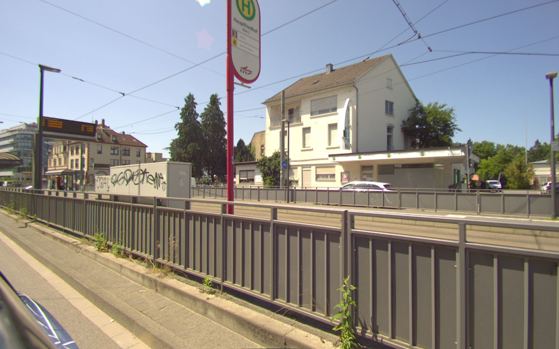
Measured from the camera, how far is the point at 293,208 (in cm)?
1293

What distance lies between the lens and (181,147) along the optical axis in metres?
47.4

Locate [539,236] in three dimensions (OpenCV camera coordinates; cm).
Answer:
(697, 162, 766)

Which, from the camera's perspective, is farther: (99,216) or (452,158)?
(452,158)

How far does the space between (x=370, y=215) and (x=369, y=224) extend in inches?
22.3

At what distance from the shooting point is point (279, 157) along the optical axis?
31203 millimetres

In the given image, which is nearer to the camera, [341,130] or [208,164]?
[341,130]

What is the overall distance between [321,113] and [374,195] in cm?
1626

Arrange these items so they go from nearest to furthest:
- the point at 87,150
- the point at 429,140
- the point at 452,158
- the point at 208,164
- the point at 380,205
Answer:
the point at 380,205 → the point at 452,158 → the point at 429,140 → the point at 208,164 → the point at 87,150

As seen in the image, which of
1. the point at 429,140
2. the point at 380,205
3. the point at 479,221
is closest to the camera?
the point at 479,221

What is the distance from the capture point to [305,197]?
622 inches

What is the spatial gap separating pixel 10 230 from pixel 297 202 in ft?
38.9

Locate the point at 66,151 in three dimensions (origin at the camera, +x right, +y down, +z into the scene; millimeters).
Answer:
(-57369, -5799, 79700)

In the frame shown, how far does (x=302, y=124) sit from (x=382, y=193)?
17.5 meters

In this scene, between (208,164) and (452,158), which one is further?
(208,164)

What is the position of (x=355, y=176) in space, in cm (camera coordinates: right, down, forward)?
(708, 24, 2574)

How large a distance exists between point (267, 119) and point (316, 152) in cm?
769

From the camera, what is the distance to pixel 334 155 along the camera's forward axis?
24.5m

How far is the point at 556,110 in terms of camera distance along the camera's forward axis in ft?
30.8

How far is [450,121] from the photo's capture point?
92.8ft

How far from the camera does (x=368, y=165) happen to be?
25.3 metres

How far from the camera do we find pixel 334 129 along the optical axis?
89.6 ft

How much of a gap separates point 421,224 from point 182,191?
835cm
